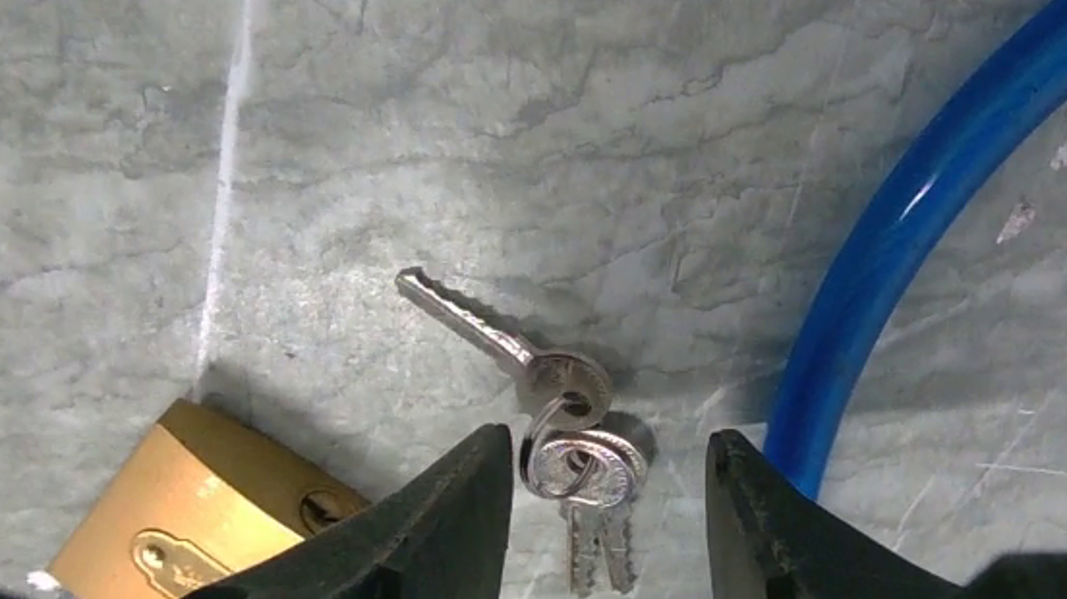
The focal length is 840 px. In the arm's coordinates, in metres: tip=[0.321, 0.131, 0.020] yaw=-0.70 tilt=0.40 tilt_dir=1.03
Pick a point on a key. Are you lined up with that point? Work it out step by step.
Key: at (555, 373)
Going straight down, the gripper lands at: (614, 417)
Gap right in the image ≈ -0.011 m
Gap up in the image ≈ 0.009 m
Image right, in the arm's axes = (cos(yaw), sin(yaw)) = (cos(-0.70), sin(-0.70)) = (0.765, -0.644)
Image up, in the arm's axes = (-sin(yaw), cos(yaw)) = (0.644, 0.765)
Move = gap right * image right + gap up * image up = -0.011 * (0.765, -0.644) + 0.009 * (0.644, 0.765) = (-0.003, 0.014) m
New position = tip + move = (0.321, 0.131) + (-0.003, 0.014) = (0.318, 0.145) m
Distance to move = sqrt((-0.003)^2 + 0.014^2) = 0.014 m
Lined up (within 0.02 m)? 0.014 < 0.02, so yes
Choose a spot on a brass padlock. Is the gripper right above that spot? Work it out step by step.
Brass padlock: at (213, 499)
Going straight down, the gripper lands at: (614, 417)
Gap right in the image ≈ -0.073 m
Gap up in the image ≈ -0.012 m
Image right, in the arm's axes = (cos(yaw), sin(yaw)) = (cos(-0.70), sin(-0.70)) = (0.765, -0.644)
Image up, in the arm's axes = (-sin(yaw), cos(yaw)) = (0.644, 0.765)
Move = gap right * image right + gap up * image up = -0.073 * (0.765, -0.644) + (-0.012) * (0.644, 0.765) = (-0.064, 0.038) m
New position = tip + move = (0.321, 0.131) + (-0.064, 0.038) = (0.257, 0.169) m
Distance to move = sqrt((-0.064)^2 + 0.038^2) = 0.074 m
Lined up (within 0.02 m)? 0.074 >= 0.02, so no
